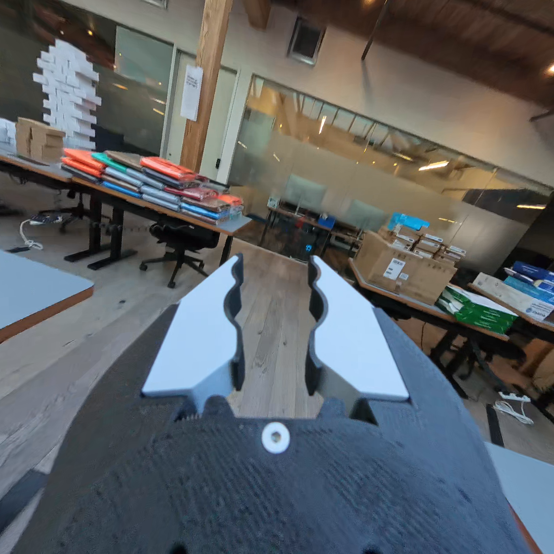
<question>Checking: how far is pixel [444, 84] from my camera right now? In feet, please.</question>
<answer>10</answer>
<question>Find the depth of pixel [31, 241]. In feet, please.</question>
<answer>7</answer>
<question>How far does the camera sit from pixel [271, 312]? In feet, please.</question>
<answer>8</answer>
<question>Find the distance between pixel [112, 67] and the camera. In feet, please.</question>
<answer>12</answer>
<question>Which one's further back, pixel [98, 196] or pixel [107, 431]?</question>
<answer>pixel [98, 196]</answer>
